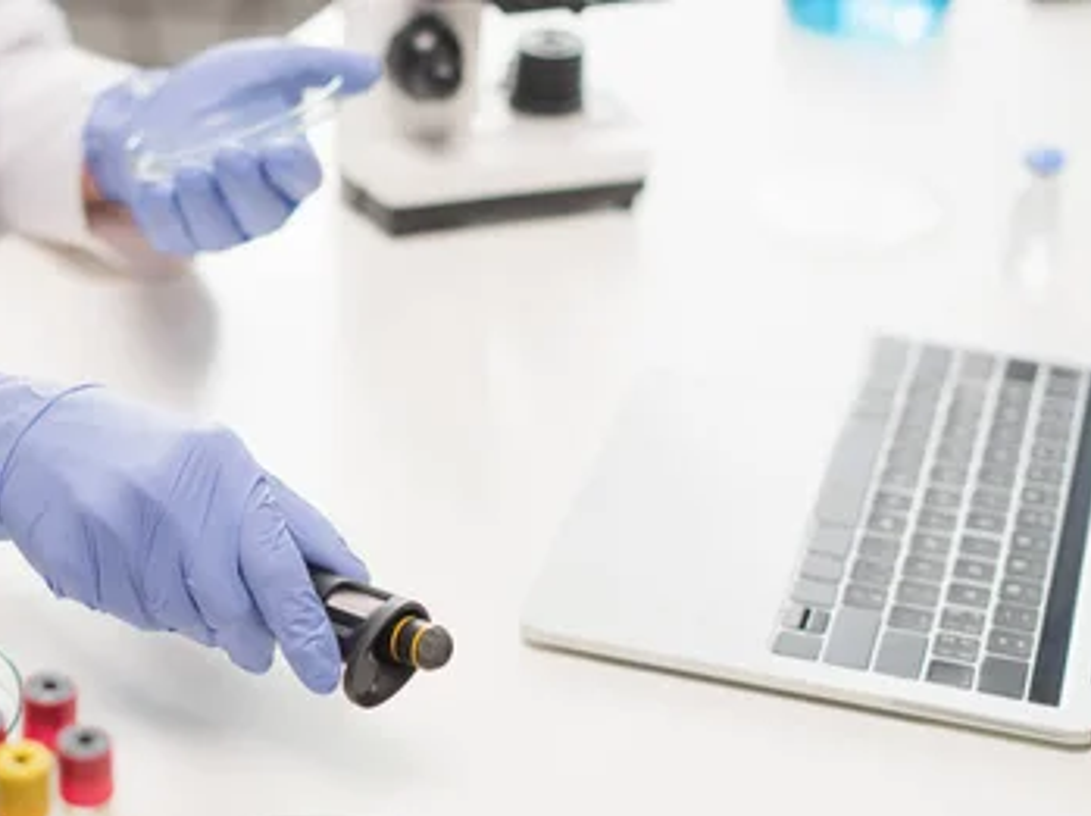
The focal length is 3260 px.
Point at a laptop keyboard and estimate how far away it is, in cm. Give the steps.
Pixel: (945, 523)
Opposite edges: (892, 676), (1001, 357)
Apparent size = √((1001 − 892)² + (676 − 357)²) = 337 px
True size ≈ 13.2 cm
Depth = focal length × true size ÷ apparent size = 3260 × 13.2 ÷ 337 = 127.7 cm
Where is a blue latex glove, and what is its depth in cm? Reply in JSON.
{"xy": [139, 517], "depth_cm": 116.5}
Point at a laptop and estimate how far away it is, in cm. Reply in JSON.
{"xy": [892, 536], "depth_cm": 126.7}
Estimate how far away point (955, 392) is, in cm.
137.0
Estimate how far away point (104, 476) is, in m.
1.17
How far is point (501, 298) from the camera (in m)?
1.47
